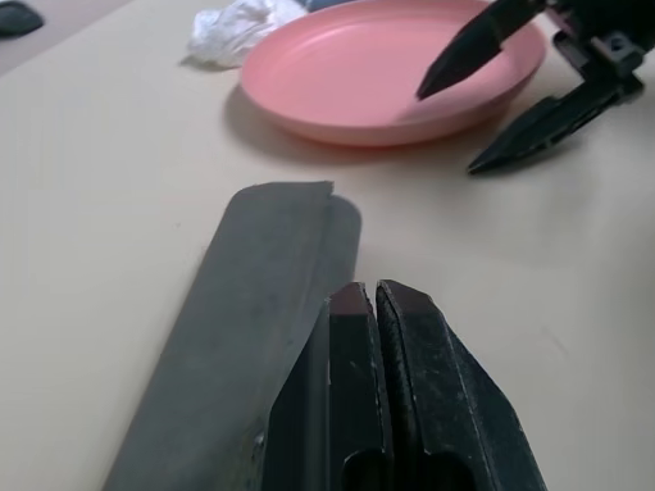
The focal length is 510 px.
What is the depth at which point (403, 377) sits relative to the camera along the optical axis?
0.067 m

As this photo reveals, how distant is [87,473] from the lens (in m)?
0.165

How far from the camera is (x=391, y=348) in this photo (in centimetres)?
7.3

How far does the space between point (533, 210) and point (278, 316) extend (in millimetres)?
126

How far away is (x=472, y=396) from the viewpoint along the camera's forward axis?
0.065 m

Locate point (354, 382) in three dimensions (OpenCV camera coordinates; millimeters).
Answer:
(3, 18, 66)

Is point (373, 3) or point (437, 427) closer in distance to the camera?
point (437, 427)

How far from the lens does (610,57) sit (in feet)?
0.736

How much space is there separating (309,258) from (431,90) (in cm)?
14.0

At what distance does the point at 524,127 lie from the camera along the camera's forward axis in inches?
9.56

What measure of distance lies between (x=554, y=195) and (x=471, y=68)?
9.0 centimetres

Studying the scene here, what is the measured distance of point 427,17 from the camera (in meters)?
0.383

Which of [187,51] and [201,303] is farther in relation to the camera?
[187,51]

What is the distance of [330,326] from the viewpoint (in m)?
0.075

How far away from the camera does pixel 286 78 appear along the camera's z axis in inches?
13.74

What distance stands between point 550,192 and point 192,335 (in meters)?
0.170

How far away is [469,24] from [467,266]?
0.142 meters

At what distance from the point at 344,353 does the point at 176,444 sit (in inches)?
4.11

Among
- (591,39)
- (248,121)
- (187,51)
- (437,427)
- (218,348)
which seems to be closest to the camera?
(437,427)

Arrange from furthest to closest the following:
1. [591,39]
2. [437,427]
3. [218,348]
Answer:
[591,39], [218,348], [437,427]

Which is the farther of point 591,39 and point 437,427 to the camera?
point 591,39

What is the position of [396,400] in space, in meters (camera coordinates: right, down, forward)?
(0.009, 0.020, 0.065)

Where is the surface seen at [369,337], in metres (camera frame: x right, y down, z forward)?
(0.006, 0.013, 0.073)
